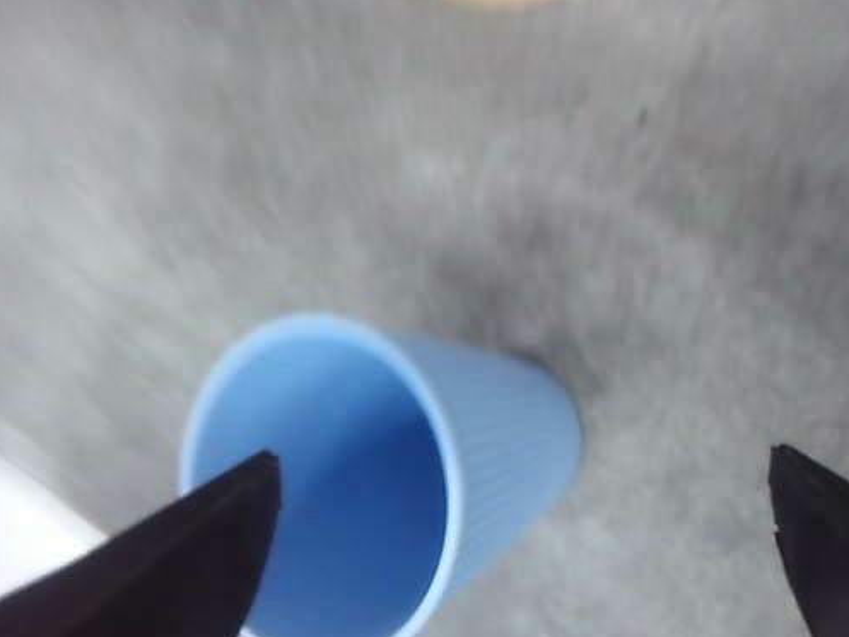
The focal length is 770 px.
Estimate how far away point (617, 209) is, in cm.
26.9
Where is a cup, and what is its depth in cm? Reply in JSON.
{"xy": [376, 482], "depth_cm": 25.8}
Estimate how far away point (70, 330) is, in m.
0.389
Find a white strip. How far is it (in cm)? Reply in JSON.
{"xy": [16, 559], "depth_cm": 39.5}
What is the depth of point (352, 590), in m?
0.209
